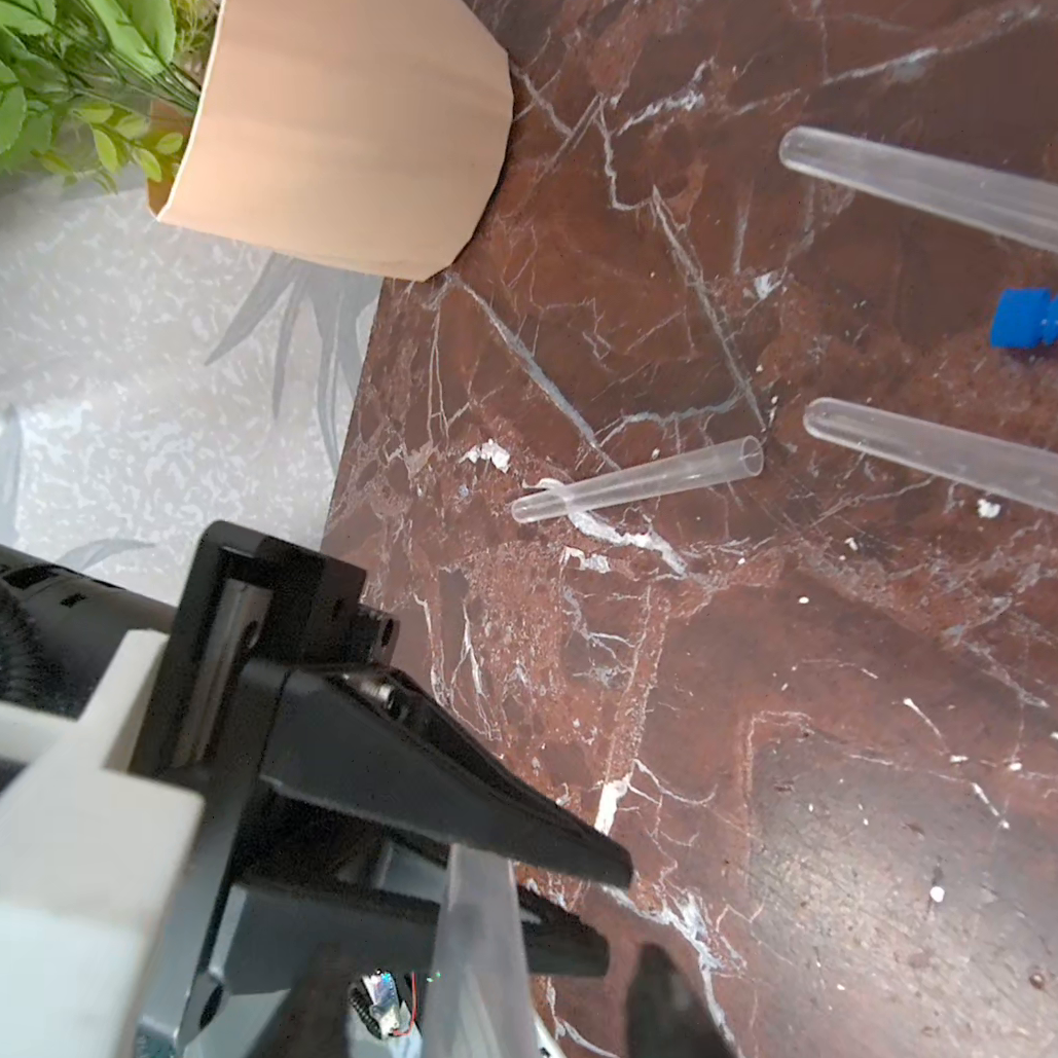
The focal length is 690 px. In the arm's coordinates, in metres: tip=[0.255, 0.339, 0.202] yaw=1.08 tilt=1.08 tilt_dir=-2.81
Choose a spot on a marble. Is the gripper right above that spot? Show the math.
Marble: pixel (1050, 812)
Spot straight below the gripper: (486, 971)
Gap right in the image ≈ 0.011 m
Gap up in the image ≈ 0.008 m
Image right, in the arm's axes = (cos(yaw), sin(yaw)) = (cos(1.08), sin(1.08)) = (0.471, 0.882)
Image up, in the arm's axes = (-sin(yaw), cos(yaw)) = (-0.882, 0.471)
Move = gap right × image right + gap up × image up = 0.011 × (0.471, 0.882) + 0.008 × (-0.882, 0.471) = (-0.002, 0.013) m
Goal = tip + move = (0.255, 0.339) + (-0.002, 0.013) = (0.253, 0.352) m
Length of the move = √((-0.002)² + 0.013²) = 0.013 m
Lined up (within 0.02 m)? 0.013 < 0.02, so yes
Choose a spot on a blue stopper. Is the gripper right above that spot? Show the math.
Blue stopper: pixel (1035, 320)
Spot straight below the gripper: (486, 971)
Gap right in the image ≈ 0.027 m
Gap up in the image ≈ 0.138 m
Image right, in the arm's axes = (cos(yaw), sin(yaw)) = (cos(1.08), sin(1.08)) = (0.471, 0.882)
Image up, in the arm's axes = (-sin(yaw), cos(yaw)) = (-0.882, 0.471)
Move = gap right × image right + gap up × image up = 0.027 × (0.471, 0.882) + 0.138 × (-0.882, 0.471) = (-0.109, 0.089) m
Goal = tip + move = (0.255, 0.339) + (-0.109, 0.089) = (0.146, 0.428) m
Length of the move = √((-0.109)² + 0.089²) = 0.141 m
Lined up (within 0.02 m)? 0.141 ≥ 0.02, so no
